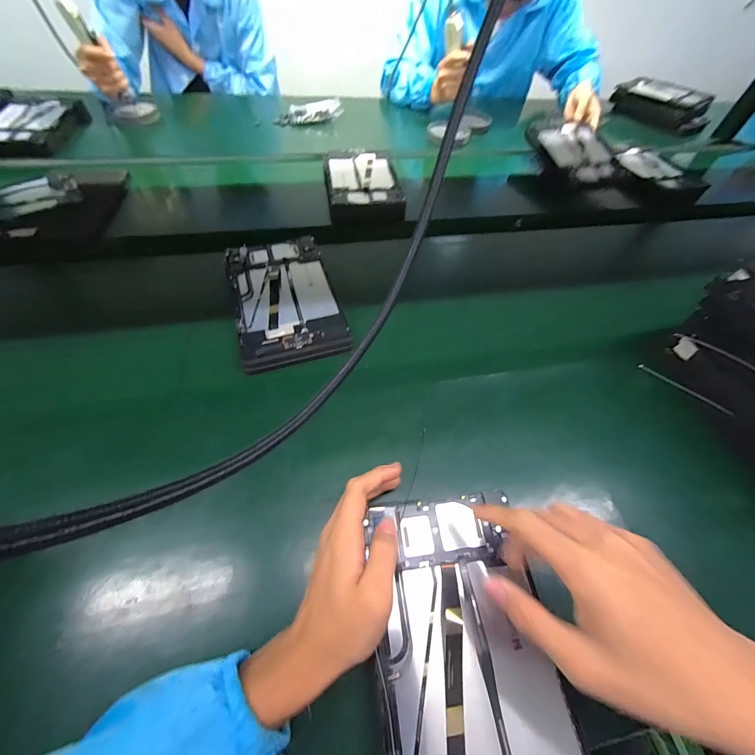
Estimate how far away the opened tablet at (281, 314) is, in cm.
50.4
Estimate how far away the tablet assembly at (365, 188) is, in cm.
73.0
